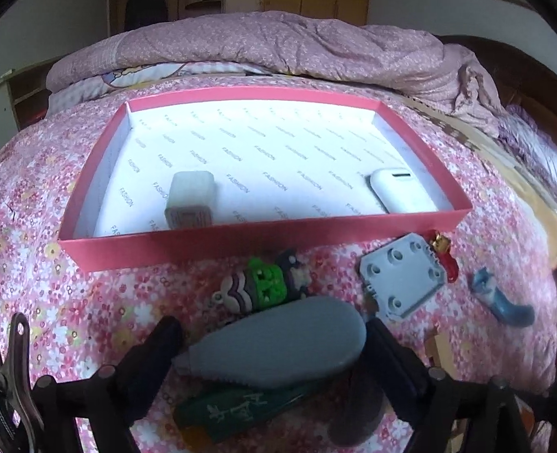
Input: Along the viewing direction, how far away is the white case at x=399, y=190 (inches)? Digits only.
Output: 6.5
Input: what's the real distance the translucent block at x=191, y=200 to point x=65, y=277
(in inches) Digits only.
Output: 3.8
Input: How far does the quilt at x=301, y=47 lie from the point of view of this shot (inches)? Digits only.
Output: 23.3
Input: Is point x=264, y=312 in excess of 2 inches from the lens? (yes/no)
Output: yes
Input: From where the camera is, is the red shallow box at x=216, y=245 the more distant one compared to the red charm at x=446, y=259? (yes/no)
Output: no
